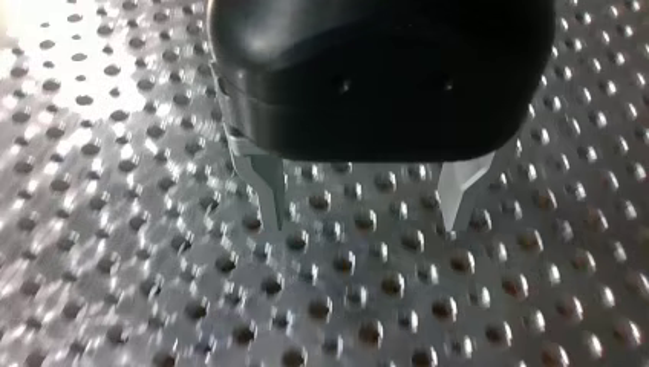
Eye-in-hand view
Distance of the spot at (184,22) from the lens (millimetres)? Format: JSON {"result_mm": 236}
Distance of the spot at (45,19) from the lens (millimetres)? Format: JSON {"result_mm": 239}
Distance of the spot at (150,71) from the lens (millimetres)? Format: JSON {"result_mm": 222}
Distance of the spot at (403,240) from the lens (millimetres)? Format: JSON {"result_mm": 182}
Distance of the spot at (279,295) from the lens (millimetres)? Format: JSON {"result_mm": 173}
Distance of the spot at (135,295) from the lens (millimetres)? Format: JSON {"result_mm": 174}
